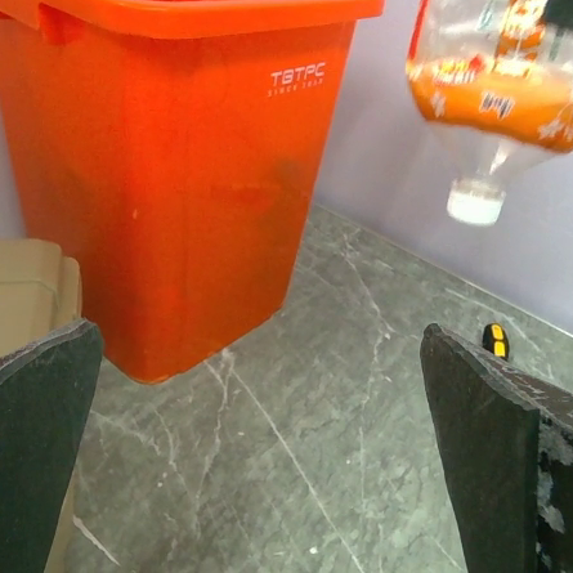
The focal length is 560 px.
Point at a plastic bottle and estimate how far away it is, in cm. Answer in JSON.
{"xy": [520, 83], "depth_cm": 26.5}
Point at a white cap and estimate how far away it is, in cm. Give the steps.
Pixel: (474, 209)
Endpoints: (448, 199), (499, 212)
Size in the image = √((499 - 448)² + (212 - 199)²) = 53 px
Actual size ≈ 2.9 cm
Depth = focal length × actual size / size in the image = 560 × 2.9 / 53 = 30.6 cm
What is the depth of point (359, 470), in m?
0.53
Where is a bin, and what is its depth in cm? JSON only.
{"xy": [171, 54], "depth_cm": 37.2}
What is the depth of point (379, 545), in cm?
47.6
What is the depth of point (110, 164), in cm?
44.5
